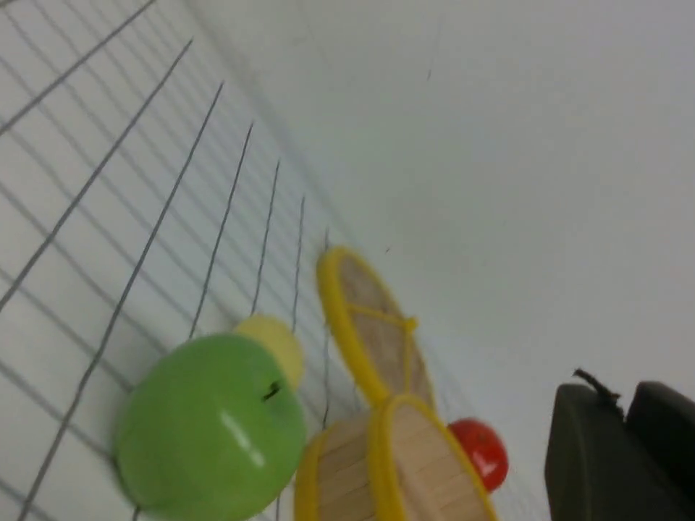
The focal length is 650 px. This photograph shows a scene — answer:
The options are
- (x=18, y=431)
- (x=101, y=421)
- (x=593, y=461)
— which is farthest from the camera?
(x=101, y=421)

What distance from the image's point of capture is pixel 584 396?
107 mm

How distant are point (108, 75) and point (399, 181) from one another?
387 mm

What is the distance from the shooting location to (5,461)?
22.9cm

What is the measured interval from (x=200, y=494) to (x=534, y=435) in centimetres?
76.9

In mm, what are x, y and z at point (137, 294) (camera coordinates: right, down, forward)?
(-111, 18, 348)

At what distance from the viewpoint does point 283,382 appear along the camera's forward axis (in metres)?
0.294

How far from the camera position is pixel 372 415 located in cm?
42.0

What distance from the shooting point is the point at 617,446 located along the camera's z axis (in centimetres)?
9.3

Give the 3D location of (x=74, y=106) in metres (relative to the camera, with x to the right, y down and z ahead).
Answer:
(-0.157, -0.088, 0.381)

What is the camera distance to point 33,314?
27.4 cm

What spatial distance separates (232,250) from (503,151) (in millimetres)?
383

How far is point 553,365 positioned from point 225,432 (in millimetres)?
706

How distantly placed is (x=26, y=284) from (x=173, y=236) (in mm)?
137

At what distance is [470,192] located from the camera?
0.761 m

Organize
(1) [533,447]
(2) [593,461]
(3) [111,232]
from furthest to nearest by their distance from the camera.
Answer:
(1) [533,447] → (3) [111,232] → (2) [593,461]

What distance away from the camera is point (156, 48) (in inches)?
20.96

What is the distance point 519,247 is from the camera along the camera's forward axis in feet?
2.604

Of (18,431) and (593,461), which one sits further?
(18,431)

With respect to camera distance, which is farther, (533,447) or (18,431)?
(533,447)

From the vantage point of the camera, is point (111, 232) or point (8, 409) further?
point (111, 232)

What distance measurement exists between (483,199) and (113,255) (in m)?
0.511

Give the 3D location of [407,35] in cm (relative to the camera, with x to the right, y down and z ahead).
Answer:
(6.3, -23.4, 68.3)
